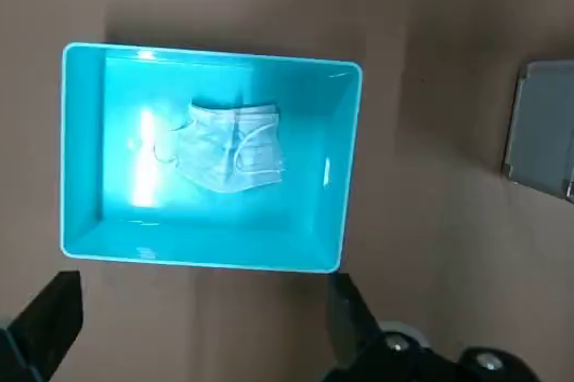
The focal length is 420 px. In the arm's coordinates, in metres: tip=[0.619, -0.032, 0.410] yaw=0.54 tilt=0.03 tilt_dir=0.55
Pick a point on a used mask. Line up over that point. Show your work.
Used mask: pixel (229, 148)
Where the gripper would land: (218, 143)
Offset right in the image ≈ 0.015 m
Offset up in the image ≈ -0.007 m
Image right, in the arm's axes = (cos(yaw), sin(yaw)) = (cos(0.54), sin(0.54)) = (0.858, 0.514)
Image up, in the arm's axes = (-sin(yaw), cos(yaw)) = (-0.514, 0.858)
Move = offset right × image right + offset up × image up = 0.015 × (0.858, 0.514) + (-0.007) × (-0.514, 0.858) = (0.016, 0.002) m
Goal = tip + move = (0.619, -0.032) + (0.016, 0.002) = (0.635, -0.030) m
Length of the move = √(0.016² + 0.002²) = 0.016 m
Lined up already (within 0.02 m)? 0.016 < 0.02, so yes
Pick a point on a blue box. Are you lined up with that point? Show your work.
Blue box: pixel (130, 208)
Where the gripper would land: (218, 143)
Offset right in the image ≈ -0.121 m
Offset up in the image ≈ -0.089 m
Image right, in the arm's axes = (cos(yaw), sin(yaw)) = (cos(0.54), sin(0.54)) = (0.858, 0.514)
Image up, in the arm's axes = (-sin(yaw), cos(yaw)) = (-0.514, 0.858)
Move = offset right × image right + offset up × image up = -0.121 × (0.858, 0.514) + (-0.089) × (-0.514, 0.858) = (-0.058, -0.139) m
Goal = tip + move = (0.619, -0.032) + (-0.058, -0.139) = (0.561, -0.171) m
Length of the move = √((-0.058)² + (-0.139)²) = 0.151 m
Lined up (within 0.02 m)? 0.151 ≥ 0.02, so no
